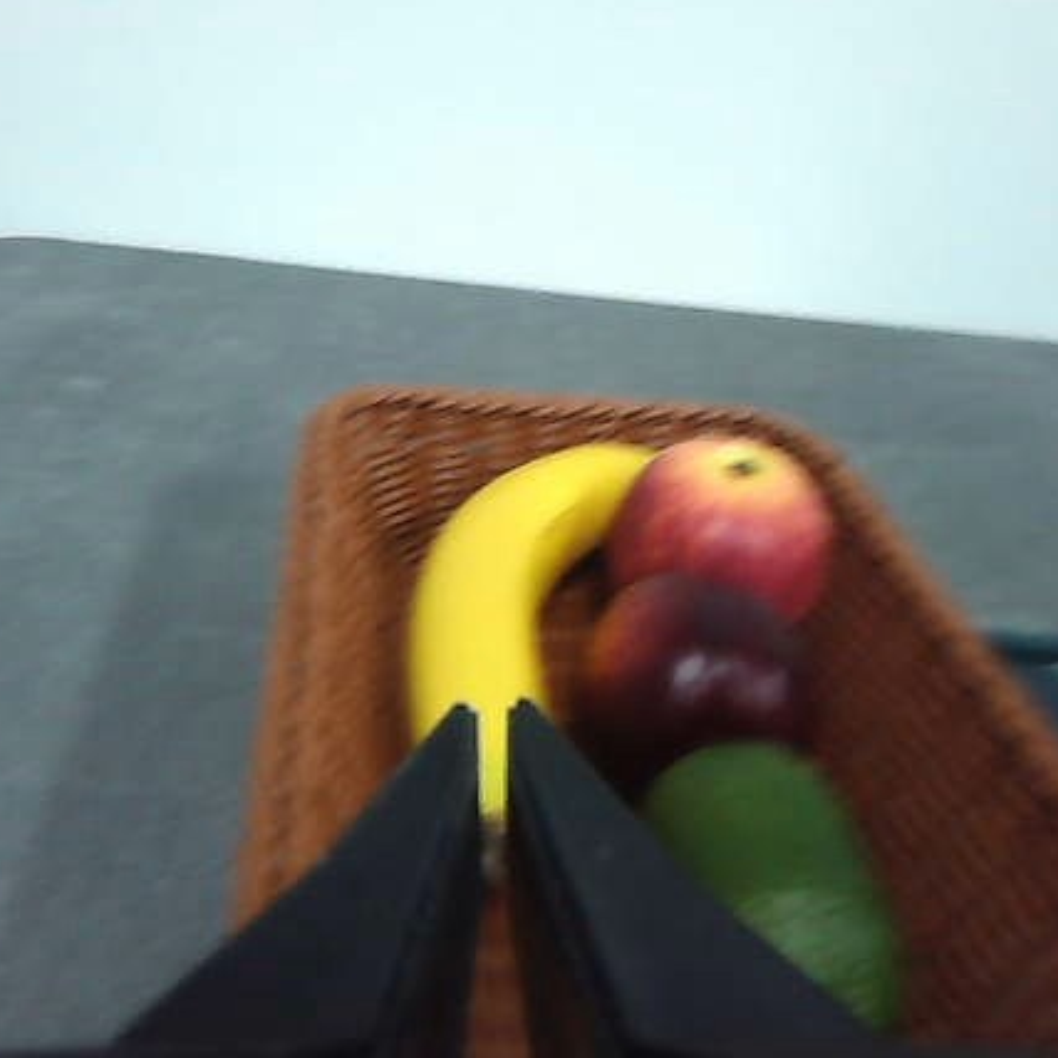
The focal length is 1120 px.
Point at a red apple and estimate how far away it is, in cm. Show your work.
Position in the image: (727, 511)
Opposite edges: (626, 499), (827, 540)
Size in the image = √((827 - 626)² + (540 - 499)²) = 205 px
Real size ≈ 6.4 cm
Distance = focal length · real size / size in the image = 1120 · 6.4 / 205 = 35.0 cm
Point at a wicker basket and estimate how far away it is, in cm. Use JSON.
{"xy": [1051, 935], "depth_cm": 26.0}
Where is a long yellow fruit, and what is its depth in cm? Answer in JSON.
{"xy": [516, 536], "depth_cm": 35.4}
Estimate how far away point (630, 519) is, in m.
0.36
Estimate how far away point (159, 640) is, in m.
0.37
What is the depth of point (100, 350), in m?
0.56
